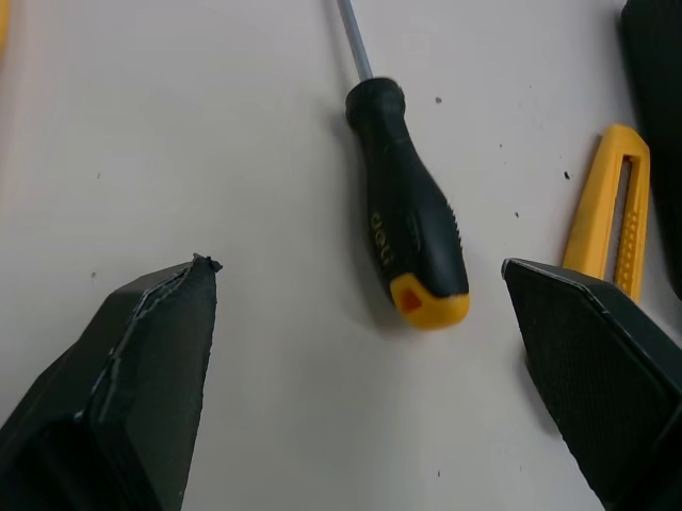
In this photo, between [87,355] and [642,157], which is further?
[642,157]

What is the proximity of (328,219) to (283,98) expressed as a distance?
4.5 centimetres

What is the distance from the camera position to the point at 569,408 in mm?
74

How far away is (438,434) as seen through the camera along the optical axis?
4.72 inches

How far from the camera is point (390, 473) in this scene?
112mm

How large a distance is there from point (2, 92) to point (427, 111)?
5.27 inches

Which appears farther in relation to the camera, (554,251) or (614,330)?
(554,251)

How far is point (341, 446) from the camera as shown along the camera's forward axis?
0.110 m

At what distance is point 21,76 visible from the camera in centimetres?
11.5

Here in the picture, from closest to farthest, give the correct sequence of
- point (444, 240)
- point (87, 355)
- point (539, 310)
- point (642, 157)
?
point (87, 355)
point (539, 310)
point (444, 240)
point (642, 157)

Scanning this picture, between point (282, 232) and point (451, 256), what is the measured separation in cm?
5.0

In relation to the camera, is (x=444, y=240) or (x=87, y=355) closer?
(x=87, y=355)

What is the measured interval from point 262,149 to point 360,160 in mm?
33

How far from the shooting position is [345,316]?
122 millimetres

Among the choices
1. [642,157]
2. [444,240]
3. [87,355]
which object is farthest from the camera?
[642,157]

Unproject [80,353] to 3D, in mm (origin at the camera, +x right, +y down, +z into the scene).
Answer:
(-37, 14, 58)

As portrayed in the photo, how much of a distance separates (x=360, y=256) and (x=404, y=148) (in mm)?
38

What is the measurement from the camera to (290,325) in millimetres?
115

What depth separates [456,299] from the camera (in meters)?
0.121

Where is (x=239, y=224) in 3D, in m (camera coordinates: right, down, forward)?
(-0.030, -0.009, 0.120)

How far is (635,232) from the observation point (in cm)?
17.5

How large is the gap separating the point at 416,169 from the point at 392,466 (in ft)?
0.284

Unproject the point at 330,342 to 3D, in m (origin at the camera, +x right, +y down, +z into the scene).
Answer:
(-0.003, 0.025, 0.118)
